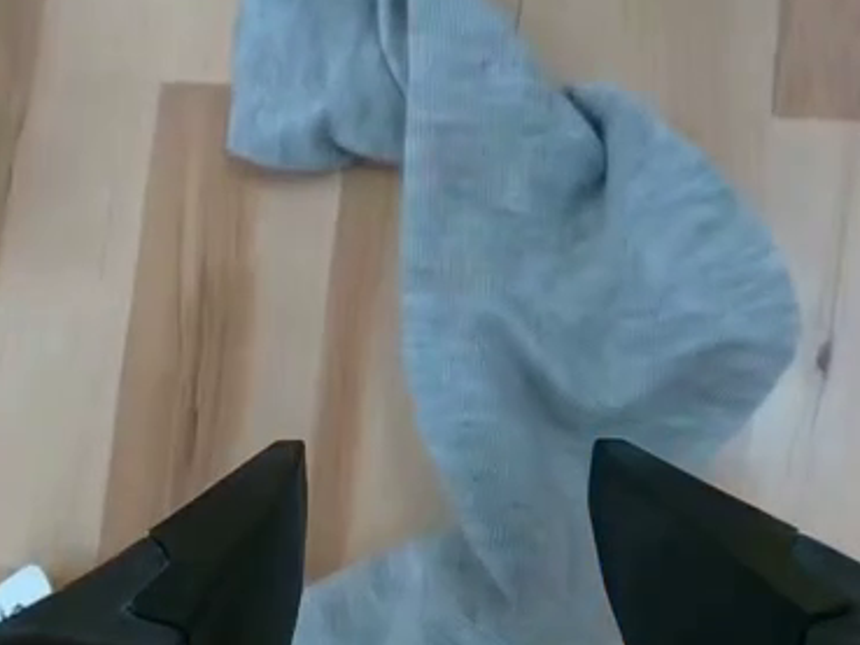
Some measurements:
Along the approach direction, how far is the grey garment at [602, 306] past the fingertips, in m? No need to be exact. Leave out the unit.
0.03
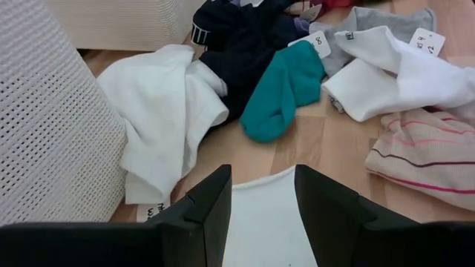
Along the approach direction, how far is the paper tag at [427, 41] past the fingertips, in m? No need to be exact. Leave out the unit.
0.22
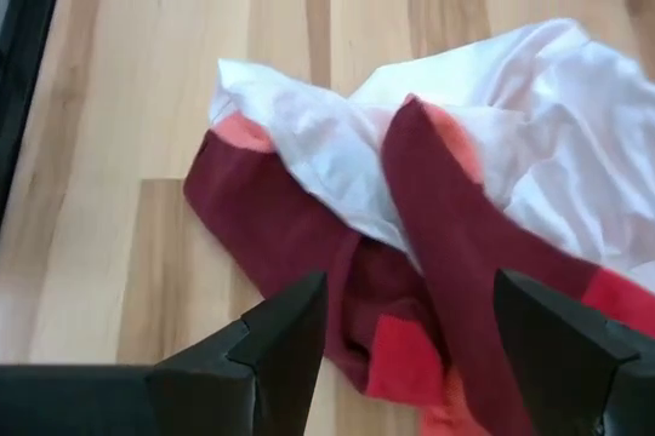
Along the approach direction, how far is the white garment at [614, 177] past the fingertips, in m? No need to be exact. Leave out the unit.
0.05
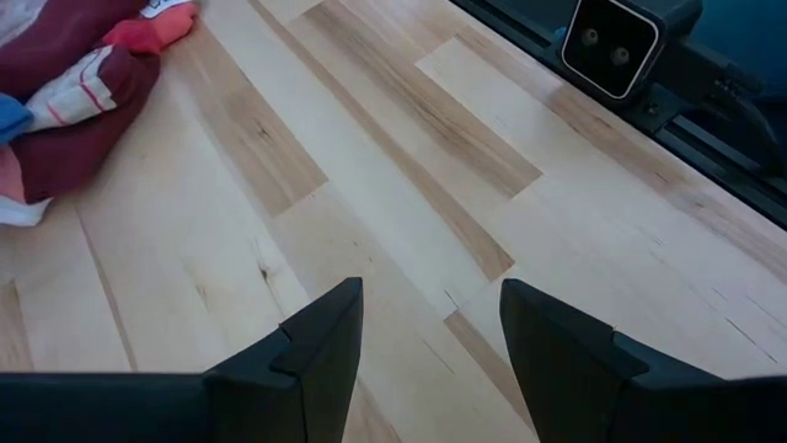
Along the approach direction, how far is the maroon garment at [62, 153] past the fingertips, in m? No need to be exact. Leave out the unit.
0.14
